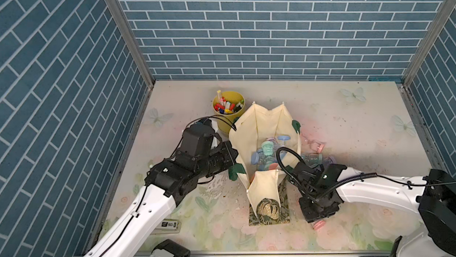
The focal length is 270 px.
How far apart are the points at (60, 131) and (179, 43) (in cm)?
54.2
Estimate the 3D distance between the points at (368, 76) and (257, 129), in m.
0.64
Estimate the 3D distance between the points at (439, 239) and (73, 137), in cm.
92.2
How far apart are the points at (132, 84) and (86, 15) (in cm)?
33.9
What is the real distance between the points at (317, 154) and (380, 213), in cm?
27.0
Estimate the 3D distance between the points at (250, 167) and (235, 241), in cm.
22.8
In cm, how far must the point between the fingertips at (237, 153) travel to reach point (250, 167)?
16.1
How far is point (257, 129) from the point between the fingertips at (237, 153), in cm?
20.6
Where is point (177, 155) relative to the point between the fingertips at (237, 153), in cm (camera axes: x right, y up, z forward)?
-10.8, 3.2, -19.9
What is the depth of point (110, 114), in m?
0.96
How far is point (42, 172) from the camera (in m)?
0.67
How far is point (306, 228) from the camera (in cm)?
83.3
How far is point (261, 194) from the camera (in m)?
0.77
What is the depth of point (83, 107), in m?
0.82
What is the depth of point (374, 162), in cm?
98.7
